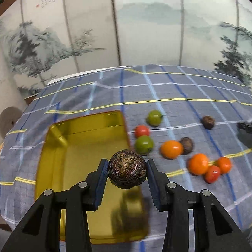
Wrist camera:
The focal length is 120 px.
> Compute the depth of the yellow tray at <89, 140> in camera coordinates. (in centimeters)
26.0
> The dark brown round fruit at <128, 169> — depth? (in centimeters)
9.6
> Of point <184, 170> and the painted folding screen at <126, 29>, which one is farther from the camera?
painted folding screen at <126, 29>
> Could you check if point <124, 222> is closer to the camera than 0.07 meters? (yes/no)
no
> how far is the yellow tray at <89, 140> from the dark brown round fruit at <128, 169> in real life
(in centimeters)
18.4
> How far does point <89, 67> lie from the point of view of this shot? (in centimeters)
98.3
